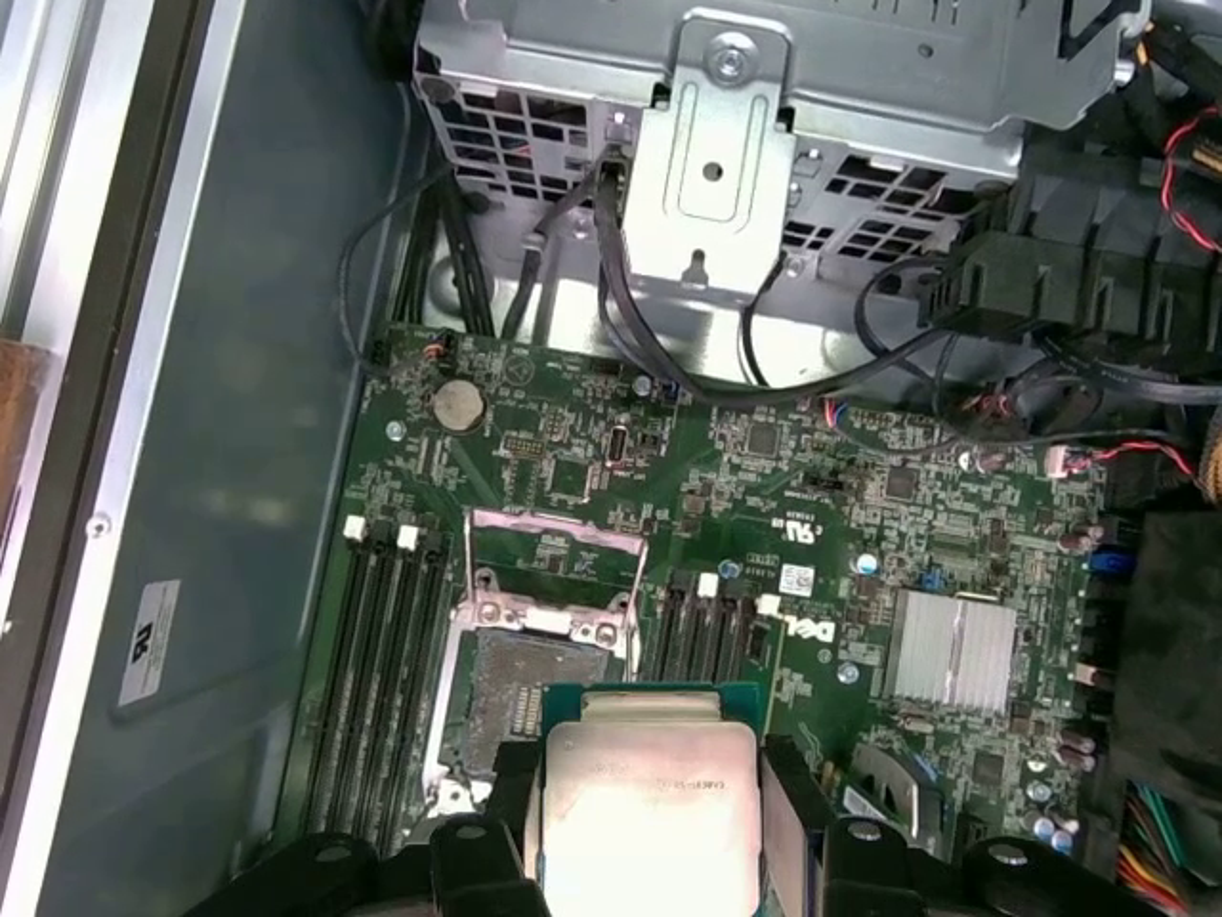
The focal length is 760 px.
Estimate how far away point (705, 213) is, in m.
0.23
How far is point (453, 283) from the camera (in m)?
0.32
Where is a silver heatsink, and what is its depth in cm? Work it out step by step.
Pixel: (951, 644)
Opposite edges: (892, 643), (1011, 660)
Apparent size = √((1011 - 892)² + (660 - 643)²) = 120 px
Physical size ≈ 4.7 cm
Depth = focal length × physical size / apparent size = 760 × 4.7 / 120 = 29.8 cm
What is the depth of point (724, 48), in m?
0.23
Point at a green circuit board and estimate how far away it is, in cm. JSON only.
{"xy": [816, 530], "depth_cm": 30.4}
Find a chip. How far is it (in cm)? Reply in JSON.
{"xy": [902, 478], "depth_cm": 30.6}
